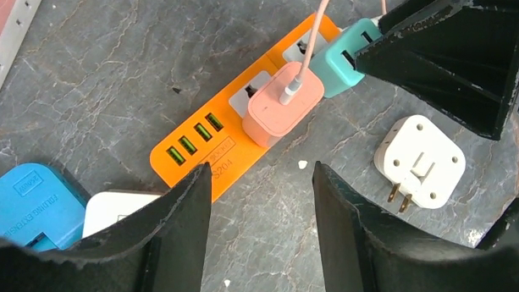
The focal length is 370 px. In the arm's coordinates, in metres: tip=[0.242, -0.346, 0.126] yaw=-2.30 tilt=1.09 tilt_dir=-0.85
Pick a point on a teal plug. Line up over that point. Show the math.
Teal plug: pixel (339, 58)
Going straight down, the gripper lands at: (233, 182)
Error right in the image ≈ 0.051 m
Error up in the image ≈ 0.067 m
Image right, in the arm's axes = (cos(yaw), sin(yaw)) = (cos(-2.30), sin(-2.30)) = (-0.666, -0.746)
Image up, in the arm's axes = (-sin(yaw), cos(yaw)) = (0.746, -0.666)
Move = error right × image right + error up × image up = 0.051 × (-0.666, -0.746) + 0.067 × (0.746, -0.666) = (0.016, -0.083) m
Goal = tip + move = (0.242, -0.346) + (0.016, -0.083) = (0.258, -0.429) m
Length of the move = √(0.016² + (-0.083)²) = 0.085 m
Already lined up (within 0.02 m)? 0.085 ≥ 0.02, so no
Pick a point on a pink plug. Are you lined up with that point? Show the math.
Pink plug: pixel (280, 106)
Going straight down, the gripper lands at: (233, 182)
Error right in the image ≈ 0.018 m
Error up in the image ≈ 0.039 m
Image right, in the arm's axes = (cos(yaw), sin(yaw)) = (cos(-2.30), sin(-2.30)) = (-0.666, -0.746)
Image up, in the arm's axes = (-sin(yaw), cos(yaw)) = (0.746, -0.666)
Move = error right × image right + error up × image up = 0.018 × (-0.666, -0.746) + 0.039 × (0.746, -0.666) = (0.017, -0.039) m
Goal = tip + move = (0.242, -0.346) + (0.017, -0.039) = (0.259, -0.385) m
Length of the move = √(0.017² + (-0.039)²) = 0.043 m
Lined up (within 0.02 m)? 0.043 ≥ 0.02, so no
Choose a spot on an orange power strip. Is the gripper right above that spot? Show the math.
Orange power strip: pixel (199, 148)
Going straight down, the gripper lands at: (233, 182)
Error right in the image ≈ -0.022 m
Error up in the image ≈ 0.020 m
Image right, in the arm's axes = (cos(yaw), sin(yaw)) = (cos(-2.30), sin(-2.30)) = (-0.666, -0.746)
Image up, in the arm's axes = (-sin(yaw), cos(yaw)) = (0.746, -0.666)
Move = error right × image right + error up × image up = -0.022 × (-0.666, -0.746) + 0.020 × (0.746, -0.666) = (0.030, 0.003) m
Goal = tip + move = (0.242, -0.346) + (0.030, 0.003) = (0.272, -0.343) m
Length of the move = √(0.030² + 0.003²) = 0.030 m
Lined up (within 0.02 m)? 0.030 ≥ 0.02, so no
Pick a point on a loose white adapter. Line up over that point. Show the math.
Loose white adapter: pixel (420, 160)
Going straight down, the gripper lands at: (233, 182)
Error right in the image ≈ 0.147 m
Error up in the image ≈ 0.020 m
Image right, in the arm's axes = (cos(yaw), sin(yaw)) = (cos(-2.30), sin(-2.30)) = (-0.666, -0.746)
Image up, in the arm's axes = (-sin(yaw), cos(yaw)) = (0.746, -0.666)
Move = error right × image right + error up × image up = 0.147 × (-0.666, -0.746) + 0.020 × (0.746, -0.666) = (-0.083, -0.123) m
Goal = tip + move = (0.242, -0.346) + (-0.083, -0.123) = (0.159, -0.469) m
Length of the move = √((-0.083)² + (-0.123)²) = 0.148 m
Already lined up (within 0.02 m)? 0.148 ≥ 0.02, so no
